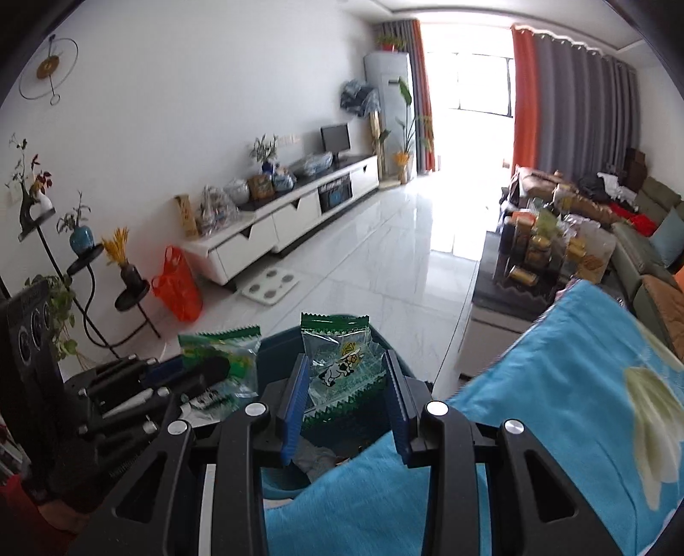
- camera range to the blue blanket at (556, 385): 0.5 feet
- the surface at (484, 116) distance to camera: 8.5 feet
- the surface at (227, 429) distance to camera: 0.2 feet
